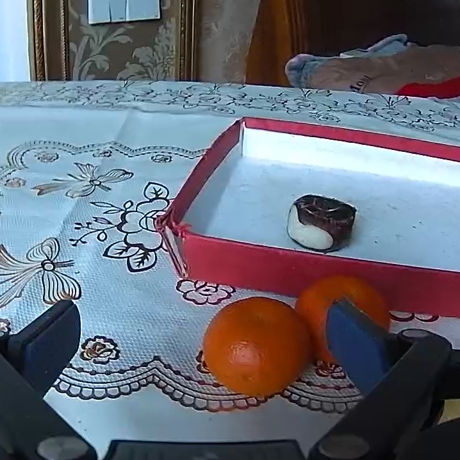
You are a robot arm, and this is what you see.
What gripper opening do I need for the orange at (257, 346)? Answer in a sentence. The orange at (257, 346) measures 1.6 inches across.
